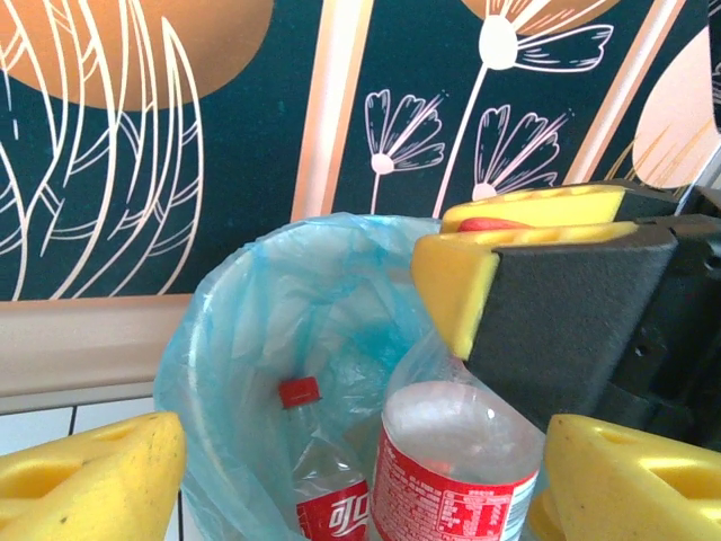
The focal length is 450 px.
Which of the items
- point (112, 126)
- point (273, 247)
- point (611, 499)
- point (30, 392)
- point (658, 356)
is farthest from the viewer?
point (30, 392)

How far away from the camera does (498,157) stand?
51.6 centimetres

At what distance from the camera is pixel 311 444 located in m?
0.326

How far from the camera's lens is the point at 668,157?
0.613 metres

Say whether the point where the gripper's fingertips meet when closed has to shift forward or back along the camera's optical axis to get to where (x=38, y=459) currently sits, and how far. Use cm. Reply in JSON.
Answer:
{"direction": "back", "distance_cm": 2.3}

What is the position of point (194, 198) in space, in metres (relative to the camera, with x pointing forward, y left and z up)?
(0.425, 0.157, 0.071)

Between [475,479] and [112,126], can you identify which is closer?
[475,479]

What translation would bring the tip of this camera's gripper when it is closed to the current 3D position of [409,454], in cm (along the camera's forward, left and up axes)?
(6.6, -1.7, -3.1)

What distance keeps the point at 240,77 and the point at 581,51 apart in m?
0.355

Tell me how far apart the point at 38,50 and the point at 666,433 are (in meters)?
0.424

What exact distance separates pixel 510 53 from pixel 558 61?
63 millimetres

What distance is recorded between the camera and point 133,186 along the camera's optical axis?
1.309 feet

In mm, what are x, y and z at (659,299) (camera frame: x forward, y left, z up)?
(106, -72, -6)

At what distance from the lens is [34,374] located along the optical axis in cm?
48.2

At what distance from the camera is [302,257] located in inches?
11.28

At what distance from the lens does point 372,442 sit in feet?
1.103

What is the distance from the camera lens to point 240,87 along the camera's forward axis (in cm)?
38.0

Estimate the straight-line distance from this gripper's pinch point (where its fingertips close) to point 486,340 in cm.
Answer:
4.6

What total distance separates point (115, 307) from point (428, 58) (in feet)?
1.325

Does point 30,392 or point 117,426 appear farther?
point 30,392

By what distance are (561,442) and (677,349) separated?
4.6 centimetres

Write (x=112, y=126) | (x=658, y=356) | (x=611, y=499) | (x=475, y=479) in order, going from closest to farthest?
(x=611, y=499) → (x=658, y=356) → (x=475, y=479) → (x=112, y=126)

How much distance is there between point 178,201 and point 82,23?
6.08 inches

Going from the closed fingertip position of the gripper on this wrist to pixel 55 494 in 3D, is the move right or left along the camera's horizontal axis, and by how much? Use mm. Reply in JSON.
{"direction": "left", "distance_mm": 43}

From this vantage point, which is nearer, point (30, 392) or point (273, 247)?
point (273, 247)

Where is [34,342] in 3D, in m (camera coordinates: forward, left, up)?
(0.459, 0.337, -0.072)

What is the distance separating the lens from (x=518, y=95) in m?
0.475
